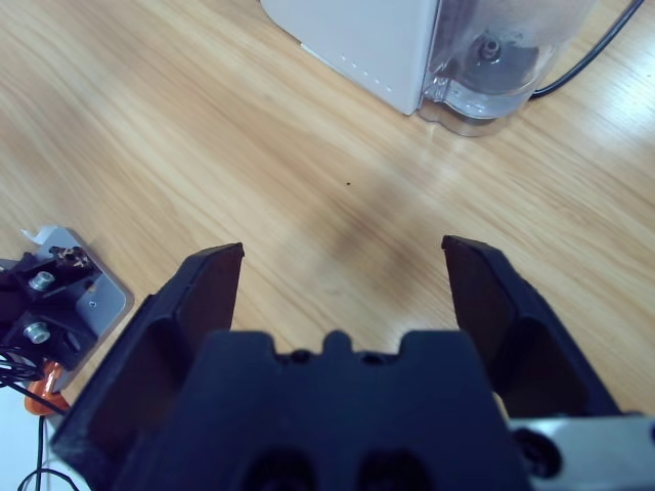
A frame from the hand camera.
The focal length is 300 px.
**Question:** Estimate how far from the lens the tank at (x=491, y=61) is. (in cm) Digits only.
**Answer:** 17.3

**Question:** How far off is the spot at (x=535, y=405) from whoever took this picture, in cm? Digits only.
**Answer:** 7.1

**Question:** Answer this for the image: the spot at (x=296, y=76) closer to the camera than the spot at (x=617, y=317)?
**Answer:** No

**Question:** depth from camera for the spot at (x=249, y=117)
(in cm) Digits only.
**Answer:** 27.6

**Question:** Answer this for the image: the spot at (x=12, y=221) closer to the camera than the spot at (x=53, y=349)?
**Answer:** No

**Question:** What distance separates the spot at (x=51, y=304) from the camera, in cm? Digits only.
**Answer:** 24.5

